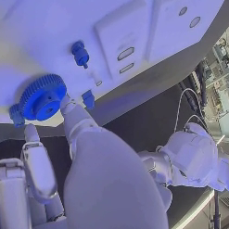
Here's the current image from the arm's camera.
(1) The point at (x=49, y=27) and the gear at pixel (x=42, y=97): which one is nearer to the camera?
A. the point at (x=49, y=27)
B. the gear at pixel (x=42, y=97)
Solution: A
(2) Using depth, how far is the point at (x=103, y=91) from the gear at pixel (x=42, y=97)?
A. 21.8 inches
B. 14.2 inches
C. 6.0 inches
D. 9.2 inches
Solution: C
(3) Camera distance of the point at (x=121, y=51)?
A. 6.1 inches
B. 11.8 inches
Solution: A
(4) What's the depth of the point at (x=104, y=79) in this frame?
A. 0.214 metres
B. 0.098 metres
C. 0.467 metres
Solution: A
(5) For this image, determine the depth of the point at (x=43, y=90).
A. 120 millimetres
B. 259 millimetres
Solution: A
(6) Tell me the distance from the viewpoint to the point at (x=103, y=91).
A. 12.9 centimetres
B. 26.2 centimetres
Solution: B
